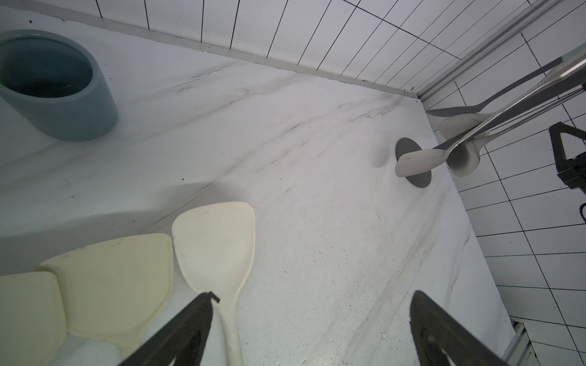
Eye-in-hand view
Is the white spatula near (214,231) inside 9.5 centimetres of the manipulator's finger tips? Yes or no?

No

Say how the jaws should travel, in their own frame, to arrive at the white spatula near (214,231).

10.6 centimetres to the left / 7.1 centimetres down / 13.3 centimetres forward

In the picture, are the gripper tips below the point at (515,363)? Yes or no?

No

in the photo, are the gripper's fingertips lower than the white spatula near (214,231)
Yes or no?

Yes

